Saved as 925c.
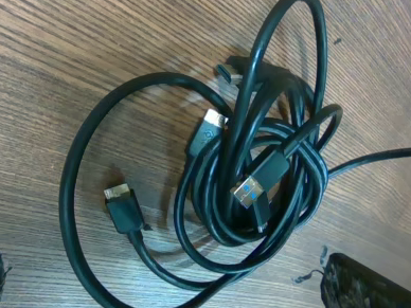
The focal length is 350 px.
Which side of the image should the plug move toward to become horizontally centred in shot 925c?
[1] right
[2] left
1
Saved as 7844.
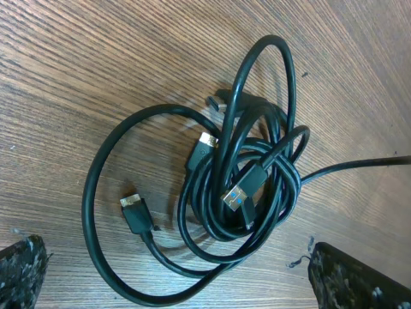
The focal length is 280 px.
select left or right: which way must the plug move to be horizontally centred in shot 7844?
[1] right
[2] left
1
